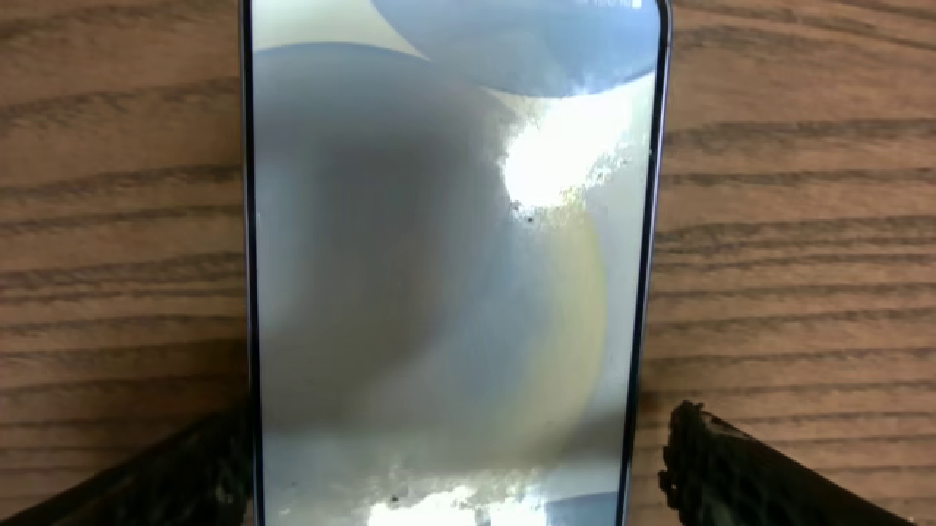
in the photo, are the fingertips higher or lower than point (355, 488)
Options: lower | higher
higher
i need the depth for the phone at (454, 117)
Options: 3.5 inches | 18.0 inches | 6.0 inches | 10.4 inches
3.5 inches
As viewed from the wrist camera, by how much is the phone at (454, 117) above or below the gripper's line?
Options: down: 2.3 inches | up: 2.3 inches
up: 2.3 inches
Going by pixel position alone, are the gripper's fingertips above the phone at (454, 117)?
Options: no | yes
no
